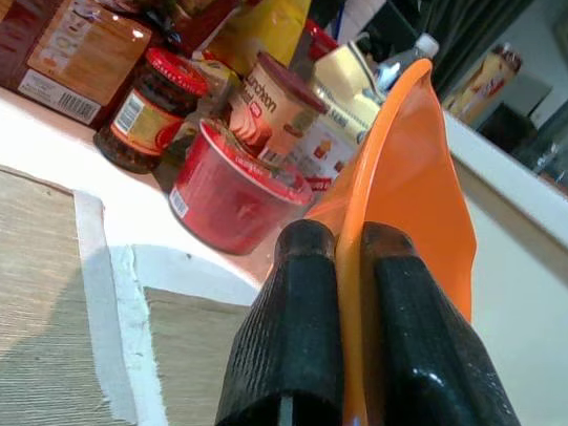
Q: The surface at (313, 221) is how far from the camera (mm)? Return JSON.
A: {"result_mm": 85}
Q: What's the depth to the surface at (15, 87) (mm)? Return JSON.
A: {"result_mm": 383}
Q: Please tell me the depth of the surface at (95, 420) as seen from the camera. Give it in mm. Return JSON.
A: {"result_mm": 210}
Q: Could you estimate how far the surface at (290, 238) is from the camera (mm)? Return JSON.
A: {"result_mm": 79}
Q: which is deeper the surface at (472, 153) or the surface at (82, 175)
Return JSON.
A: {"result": "surface at (472, 153)"}
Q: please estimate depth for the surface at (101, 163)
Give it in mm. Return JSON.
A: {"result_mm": 397}
